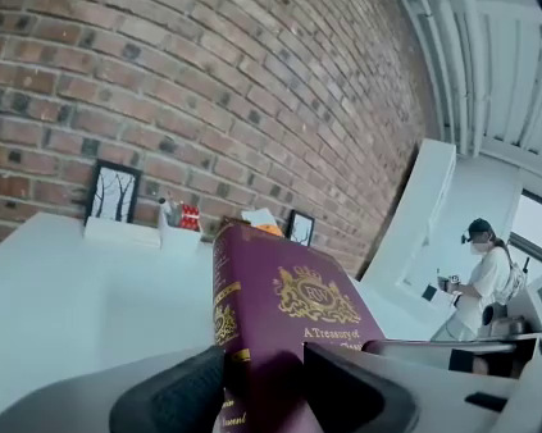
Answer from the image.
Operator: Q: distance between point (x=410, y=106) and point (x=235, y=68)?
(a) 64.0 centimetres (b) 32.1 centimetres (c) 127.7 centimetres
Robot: (c) 127.7 centimetres
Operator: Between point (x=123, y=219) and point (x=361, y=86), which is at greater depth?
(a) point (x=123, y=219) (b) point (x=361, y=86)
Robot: (b) point (x=361, y=86)
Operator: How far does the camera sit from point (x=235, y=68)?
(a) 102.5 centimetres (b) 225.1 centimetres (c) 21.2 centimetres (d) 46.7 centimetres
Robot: (d) 46.7 centimetres
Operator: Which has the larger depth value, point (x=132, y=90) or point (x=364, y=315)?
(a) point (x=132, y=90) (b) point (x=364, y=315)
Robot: (a) point (x=132, y=90)
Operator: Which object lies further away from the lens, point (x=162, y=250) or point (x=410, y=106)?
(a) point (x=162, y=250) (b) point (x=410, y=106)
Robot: (b) point (x=410, y=106)
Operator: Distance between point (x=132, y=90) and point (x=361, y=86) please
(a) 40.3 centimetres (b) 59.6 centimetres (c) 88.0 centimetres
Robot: (c) 88.0 centimetres
